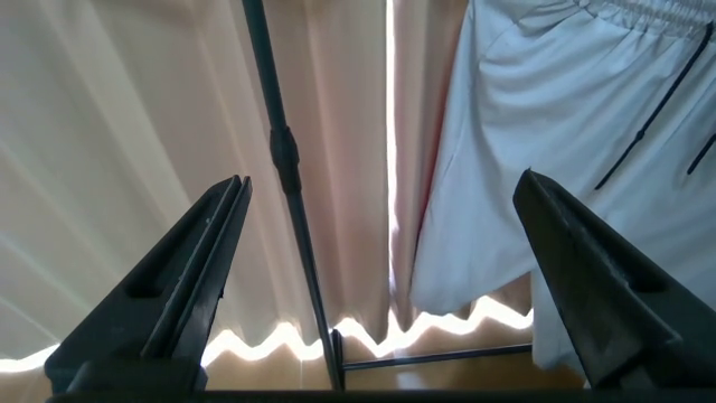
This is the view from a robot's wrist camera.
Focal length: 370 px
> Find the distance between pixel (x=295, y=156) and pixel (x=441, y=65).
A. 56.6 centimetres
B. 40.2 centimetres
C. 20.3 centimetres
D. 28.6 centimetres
D
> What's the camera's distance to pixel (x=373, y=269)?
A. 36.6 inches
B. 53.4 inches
A
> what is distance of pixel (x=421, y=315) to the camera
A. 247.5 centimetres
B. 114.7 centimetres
B
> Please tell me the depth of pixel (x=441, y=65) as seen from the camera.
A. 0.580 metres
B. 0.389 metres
A
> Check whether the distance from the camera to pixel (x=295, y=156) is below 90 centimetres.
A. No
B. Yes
B
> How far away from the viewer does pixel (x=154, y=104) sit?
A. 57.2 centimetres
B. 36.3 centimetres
A
